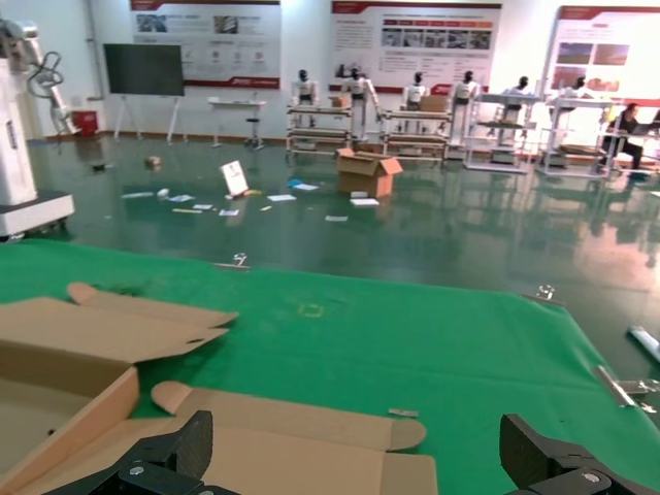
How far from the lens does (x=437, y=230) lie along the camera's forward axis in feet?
11.842

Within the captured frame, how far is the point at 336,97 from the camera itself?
6.219 m

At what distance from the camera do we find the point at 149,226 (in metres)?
3.429

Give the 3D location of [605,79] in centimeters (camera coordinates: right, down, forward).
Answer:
(362.9, -226.1, 529.7)

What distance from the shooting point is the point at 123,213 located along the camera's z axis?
12.091ft

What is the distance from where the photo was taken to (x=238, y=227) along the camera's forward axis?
3.515 meters

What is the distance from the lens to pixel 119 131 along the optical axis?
7.096 meters

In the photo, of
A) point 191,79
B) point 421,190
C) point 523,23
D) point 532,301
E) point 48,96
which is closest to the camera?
point 532,301

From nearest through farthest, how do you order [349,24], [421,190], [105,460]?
[105,460] → [421,190] → [349,24]

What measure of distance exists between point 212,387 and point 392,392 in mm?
220

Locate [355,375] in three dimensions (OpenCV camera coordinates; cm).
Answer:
(3.0, 16.2, 52.2)

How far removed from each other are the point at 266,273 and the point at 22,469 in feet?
1.736

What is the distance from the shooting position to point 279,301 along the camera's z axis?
70.8cm

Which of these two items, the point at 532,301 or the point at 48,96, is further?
the point at 48,96

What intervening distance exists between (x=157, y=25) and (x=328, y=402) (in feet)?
24.361

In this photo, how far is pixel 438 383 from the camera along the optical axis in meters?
0.512

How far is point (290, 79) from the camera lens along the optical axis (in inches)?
248.35

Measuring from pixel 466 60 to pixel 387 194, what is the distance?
9.064 feet

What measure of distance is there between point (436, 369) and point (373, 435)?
0.155m

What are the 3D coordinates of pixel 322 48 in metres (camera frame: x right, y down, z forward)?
(-0.150, -3.044, 6.078)

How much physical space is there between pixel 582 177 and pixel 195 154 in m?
5.762

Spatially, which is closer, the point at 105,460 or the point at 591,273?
the point at 105,460

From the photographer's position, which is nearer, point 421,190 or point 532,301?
point 532,301
